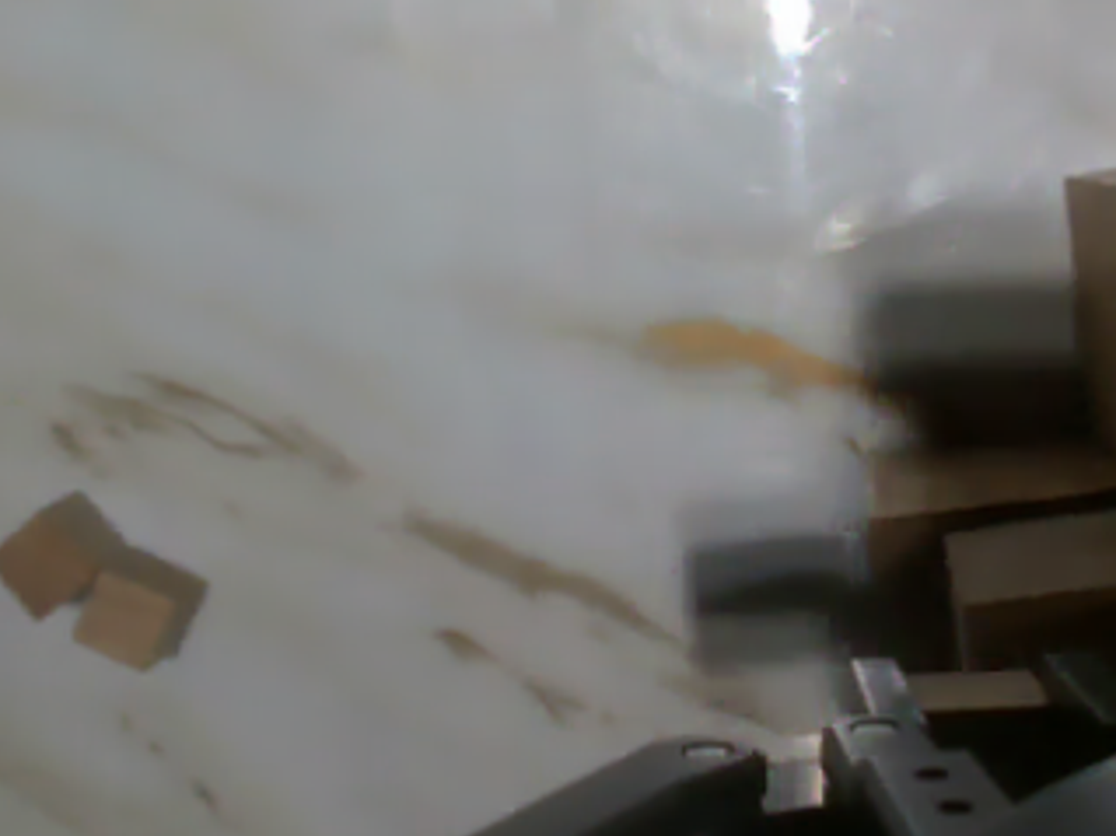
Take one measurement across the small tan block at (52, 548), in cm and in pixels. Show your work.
Real size: about 2.1 cm
Opposite edges: (28, 520), (87, 589)
Apparent size = sqrt((87 - 28)^2 + (589 - 520)^2) = 91 px
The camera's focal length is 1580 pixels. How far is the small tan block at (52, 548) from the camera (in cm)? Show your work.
Distance = focal length * real size / apparent size = 1580 * 2.1 / 91 = 36.5 cm
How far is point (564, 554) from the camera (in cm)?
38.1
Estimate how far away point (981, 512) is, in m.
0.312
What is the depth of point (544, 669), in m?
0.386
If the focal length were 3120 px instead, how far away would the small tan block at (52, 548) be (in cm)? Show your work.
Distance = focal length * real size / apparent size = 3120 * 2.1 / 91 = 72.0 cm
